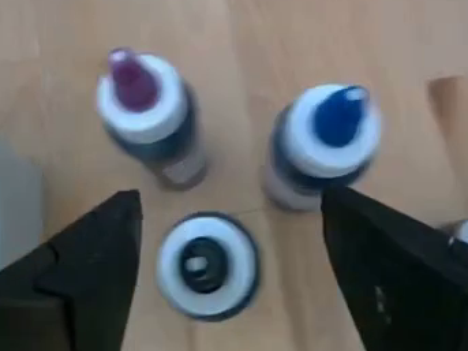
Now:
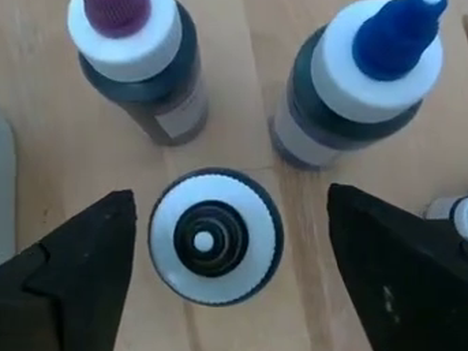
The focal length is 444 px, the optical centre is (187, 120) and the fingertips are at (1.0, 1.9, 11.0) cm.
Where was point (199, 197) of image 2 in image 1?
[195, 234]
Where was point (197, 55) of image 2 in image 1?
[198, 121]
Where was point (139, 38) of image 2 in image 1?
[153, 113]
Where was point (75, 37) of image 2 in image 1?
[102, 111]
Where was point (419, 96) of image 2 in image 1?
[358, 160]
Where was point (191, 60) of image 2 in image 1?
[193, 126]
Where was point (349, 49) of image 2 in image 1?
[306, 124]
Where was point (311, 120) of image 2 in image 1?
[285, 174]
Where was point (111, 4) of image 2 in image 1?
[132, 91]
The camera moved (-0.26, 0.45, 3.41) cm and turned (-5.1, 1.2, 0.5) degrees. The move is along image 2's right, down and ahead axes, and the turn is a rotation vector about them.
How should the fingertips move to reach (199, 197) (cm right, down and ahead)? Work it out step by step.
In image 1: (195, 234)
Lens distortion: small
Without the rotation = (195, 234) rotated by (5.1, -1.2, -0.5) degrees = (186, 193)
Parallax in x = 186 - 199 = -13 px
Pixels from centre = 186 - 187 = -1 px
Depth = (focal length * move right - pixels from centre * move ahead) / parallax = (444 * (-0.26) - (-1) * 3.41) / (-13) = (-115.44 - (-3.41)) / (-13) = -112.03 / (-13) = 8.6 cm
Right of the camera = (x - centre x) * depth / focal length = (199 - 187) * 8.6 / 444 = 0.2 cm
Down from the camera = (y - centre y) * depth / focal length = (197 - 120) * 8.6 / 444 = 1.5 cm
Offset = (right, down, depth) - fingertips = (0.2, 1.5, 8.6) - (1.0, 1.9, 11.0) = (-0.8, -0.4, -2.4) cm
Between the fingers? maybe
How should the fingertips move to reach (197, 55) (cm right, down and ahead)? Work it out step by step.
In image 1: (198, 121)
Lens distortion: small
Without the rotation = (198, 121) rotated by (5.1, -1.2, -0.5) degrees = (189, 81)
Parallax in y = 81 - 55 = 26 px
Pixels from centre = 81 - 120 = -39 px
Depth = (focal length * move down - pixels from centre * move ahead) / parallax = (444 * 0.45 - (-39) * 3.41) / 26 = (199.8 - (-132.99)) / 26 = 332.79 / 26 = 12.8 cm
Right of the camera = (x - centre x) * depth / focal length = (197 - 187) * 12.8 / 444 = 0.3 cm
Down from the camera = (y - centre y) * depth / focal length = (55 - 120) * 12.8 / 444 = -1.9 cm
Offset = (right, down, depth) - fingertips = (0.3, -1.9, 12.8) - (1.0, 1.9, 11.0) = (-0.7, -3.8, 1.8) cm
Between the fingers? no
